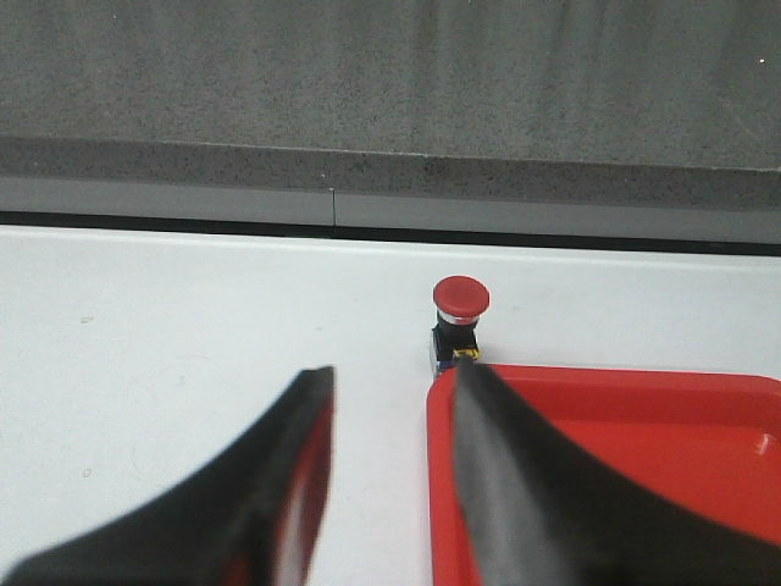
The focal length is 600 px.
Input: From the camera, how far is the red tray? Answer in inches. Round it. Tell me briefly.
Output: Measured from the camera, the red tray is 16 inches away.
